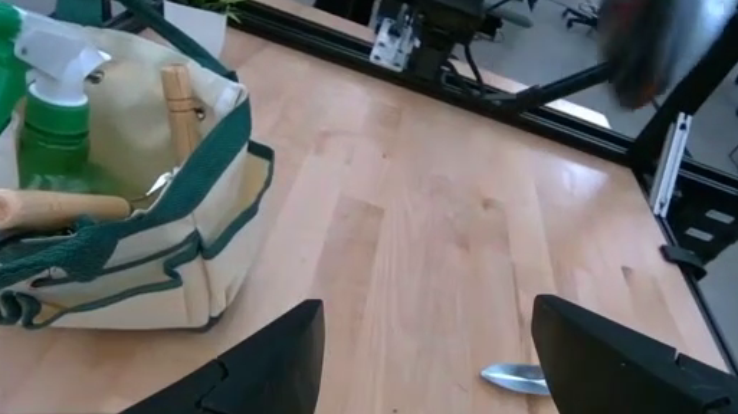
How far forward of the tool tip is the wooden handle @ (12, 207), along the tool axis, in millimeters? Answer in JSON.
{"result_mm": 70}

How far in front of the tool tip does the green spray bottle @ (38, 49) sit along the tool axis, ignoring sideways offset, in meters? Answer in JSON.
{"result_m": 0.138}

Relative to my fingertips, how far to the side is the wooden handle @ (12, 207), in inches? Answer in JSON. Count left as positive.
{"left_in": 5.9}

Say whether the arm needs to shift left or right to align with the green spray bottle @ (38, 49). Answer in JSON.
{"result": "left"}

